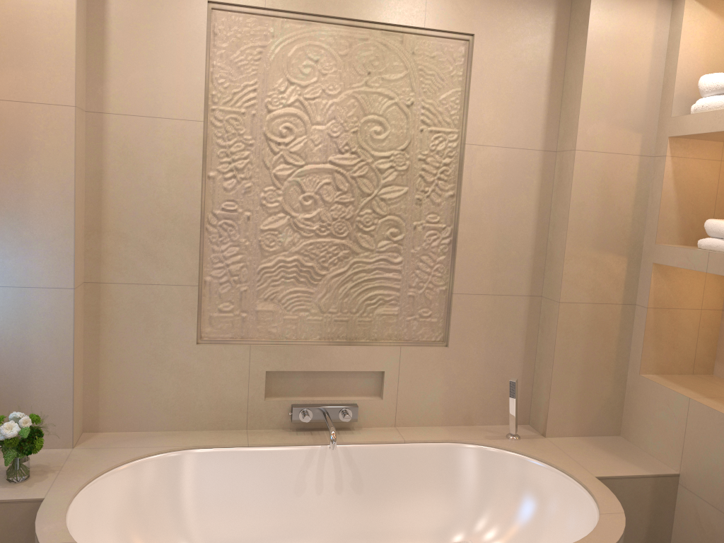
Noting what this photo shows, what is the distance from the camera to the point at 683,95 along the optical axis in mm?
2573

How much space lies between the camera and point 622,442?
2.74m

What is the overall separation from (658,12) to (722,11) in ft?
0.82

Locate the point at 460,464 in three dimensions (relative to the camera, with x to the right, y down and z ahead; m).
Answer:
(0.41, 0.80, 2.62)

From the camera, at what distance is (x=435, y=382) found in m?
2.76

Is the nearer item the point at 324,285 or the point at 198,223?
the point at 198,223

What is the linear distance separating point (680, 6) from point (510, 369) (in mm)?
1665

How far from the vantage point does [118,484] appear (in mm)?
2211

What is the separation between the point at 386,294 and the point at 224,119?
0.97m

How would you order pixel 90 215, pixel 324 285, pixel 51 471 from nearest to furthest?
pixel 51 471
pixel 90 215
pixel 324 285

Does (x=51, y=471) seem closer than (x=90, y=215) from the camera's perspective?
Yes

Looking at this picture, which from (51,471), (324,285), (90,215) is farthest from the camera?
(324,285)

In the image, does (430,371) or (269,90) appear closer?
(269,90)

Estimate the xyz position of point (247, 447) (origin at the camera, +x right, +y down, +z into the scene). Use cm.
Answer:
(-45, 69, 246)

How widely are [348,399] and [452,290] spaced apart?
25.7 inches

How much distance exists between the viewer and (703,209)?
2.67m

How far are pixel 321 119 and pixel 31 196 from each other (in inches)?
43.4

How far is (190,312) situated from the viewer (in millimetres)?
2495

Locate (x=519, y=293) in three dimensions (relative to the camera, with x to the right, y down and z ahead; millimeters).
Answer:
(699, 99, 2787)

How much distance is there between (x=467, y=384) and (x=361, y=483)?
65 cm

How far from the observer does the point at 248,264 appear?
254 cm

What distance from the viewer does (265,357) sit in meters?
2.58

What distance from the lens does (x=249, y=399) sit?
2.59 m
